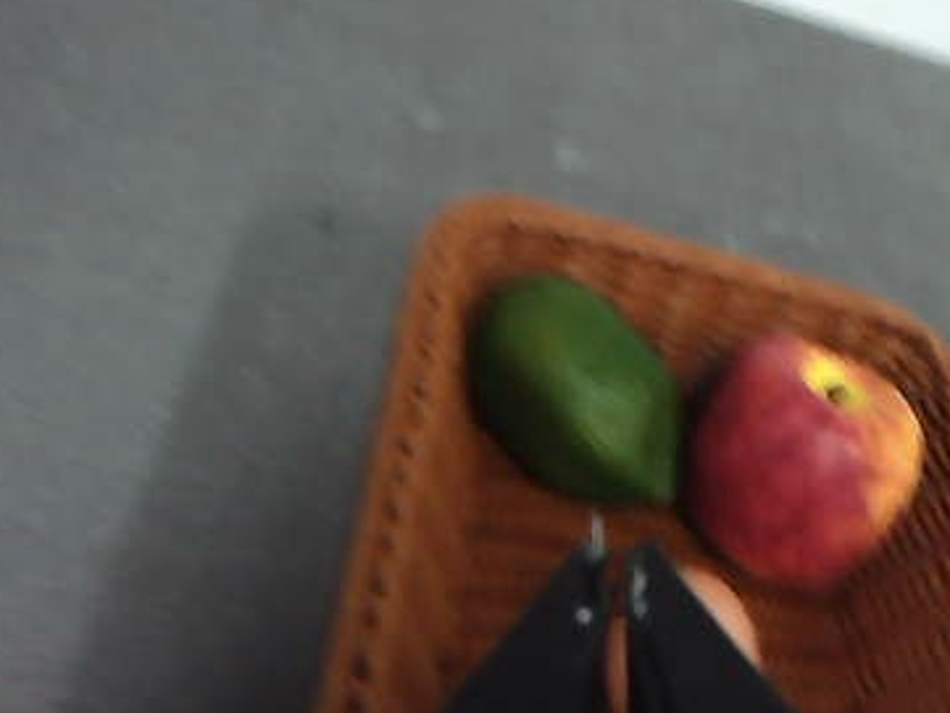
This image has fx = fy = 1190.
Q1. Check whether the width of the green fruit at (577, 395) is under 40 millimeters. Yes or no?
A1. no

